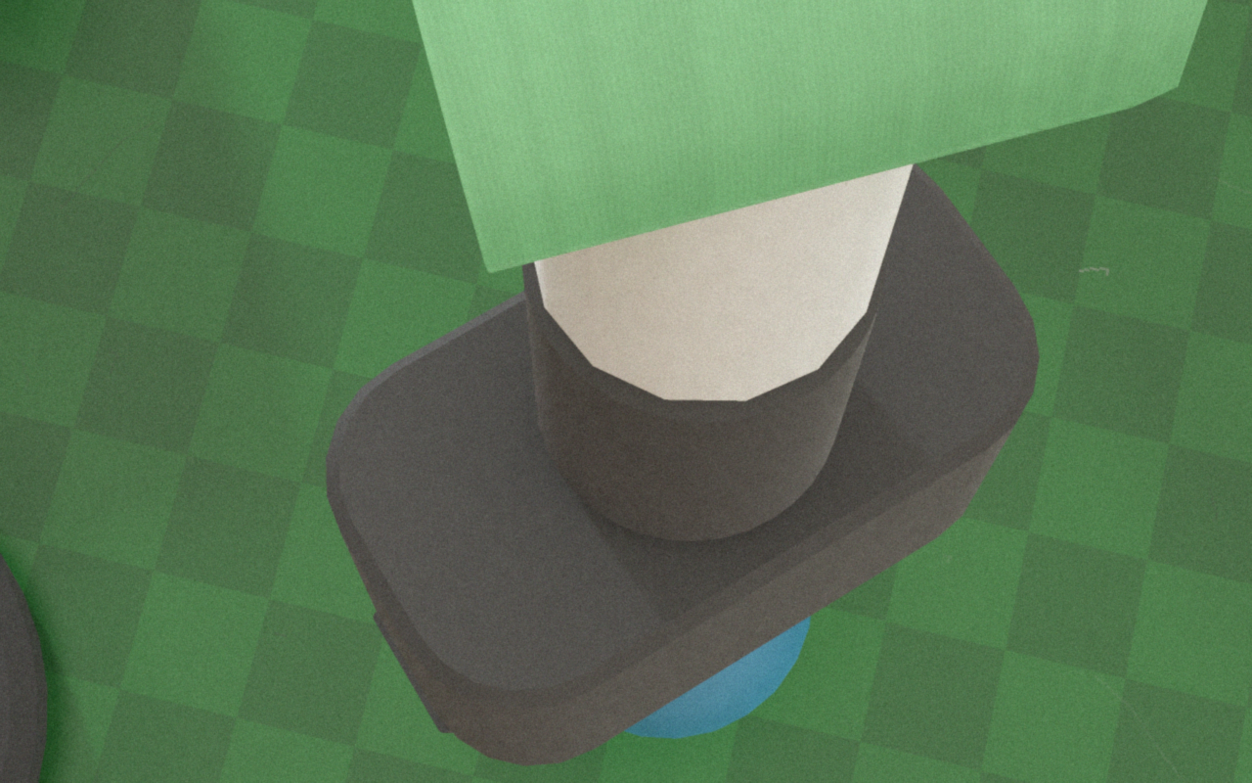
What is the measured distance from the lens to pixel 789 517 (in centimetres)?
27.0

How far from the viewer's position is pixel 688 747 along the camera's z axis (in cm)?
47.1

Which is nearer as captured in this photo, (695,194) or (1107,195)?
(695,194)

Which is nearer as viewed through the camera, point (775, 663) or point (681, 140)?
point (681, 140)

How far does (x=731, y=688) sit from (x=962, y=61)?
0.224 m

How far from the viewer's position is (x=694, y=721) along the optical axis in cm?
35.8

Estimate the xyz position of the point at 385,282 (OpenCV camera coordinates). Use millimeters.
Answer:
(-62, -28, 496)

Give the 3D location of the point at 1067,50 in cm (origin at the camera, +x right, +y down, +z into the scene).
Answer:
(3.4, -2.6, 14.6)

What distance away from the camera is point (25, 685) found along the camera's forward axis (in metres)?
0.461

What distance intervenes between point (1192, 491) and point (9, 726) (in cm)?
29.6

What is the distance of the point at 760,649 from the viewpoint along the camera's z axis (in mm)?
353

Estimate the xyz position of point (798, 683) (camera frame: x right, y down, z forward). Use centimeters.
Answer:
(4.3, 7.2, 47.4)

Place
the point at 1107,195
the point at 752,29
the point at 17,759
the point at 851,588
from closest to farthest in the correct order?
the point at 752,29, the point at 851,588, the point at 17,759, the point at 1107,195

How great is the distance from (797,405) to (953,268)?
0.228 feet

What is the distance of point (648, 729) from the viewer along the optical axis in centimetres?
36.1

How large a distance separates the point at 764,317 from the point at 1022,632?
0.301 meters

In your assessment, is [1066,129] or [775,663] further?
[1066,129]

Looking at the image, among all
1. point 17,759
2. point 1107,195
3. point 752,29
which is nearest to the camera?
point 752,29

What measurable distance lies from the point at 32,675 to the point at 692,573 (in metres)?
0.253

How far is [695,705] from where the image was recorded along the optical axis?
35.3cm

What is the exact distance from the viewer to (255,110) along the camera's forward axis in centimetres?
50.5

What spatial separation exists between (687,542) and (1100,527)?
0.240 metres

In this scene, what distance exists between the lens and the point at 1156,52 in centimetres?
14.9
